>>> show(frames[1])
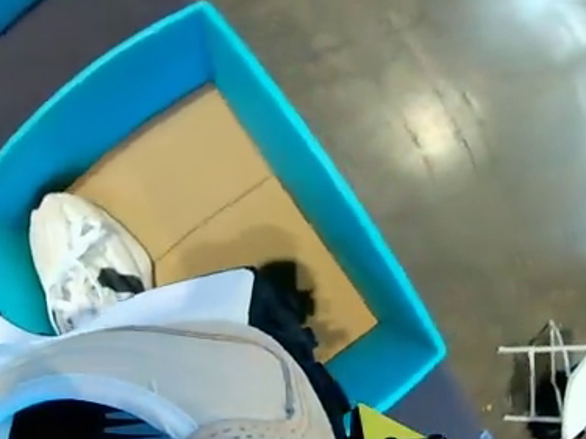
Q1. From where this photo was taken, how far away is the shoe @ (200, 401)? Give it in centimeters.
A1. Around 6.3cm

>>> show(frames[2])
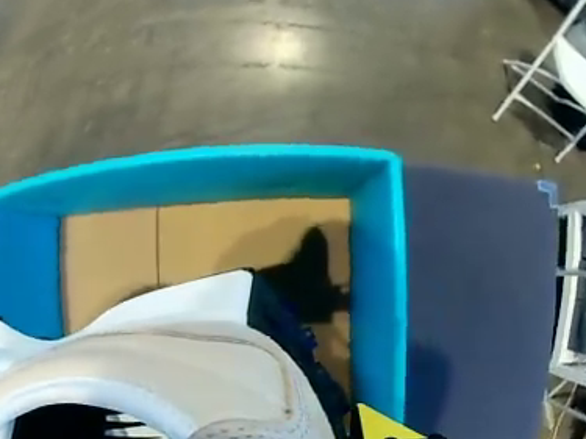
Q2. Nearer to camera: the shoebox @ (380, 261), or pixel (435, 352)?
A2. The shoebox @ (380, 261)

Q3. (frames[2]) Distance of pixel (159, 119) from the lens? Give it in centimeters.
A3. Around 119.3cm

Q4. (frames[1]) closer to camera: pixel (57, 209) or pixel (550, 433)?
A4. Pixel (57, 209)

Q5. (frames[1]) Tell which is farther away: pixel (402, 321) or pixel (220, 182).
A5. Pixel (220, 182)

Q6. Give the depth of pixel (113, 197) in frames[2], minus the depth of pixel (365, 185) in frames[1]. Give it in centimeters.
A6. -94.2cm

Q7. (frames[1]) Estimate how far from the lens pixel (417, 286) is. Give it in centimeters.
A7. Around 121.6cm

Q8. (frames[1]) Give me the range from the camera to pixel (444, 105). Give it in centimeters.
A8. Around 133.6cm

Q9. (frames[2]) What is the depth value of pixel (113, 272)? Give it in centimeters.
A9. Around 33.3cm

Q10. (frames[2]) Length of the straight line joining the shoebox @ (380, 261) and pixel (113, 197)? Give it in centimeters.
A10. Around 25.2cm

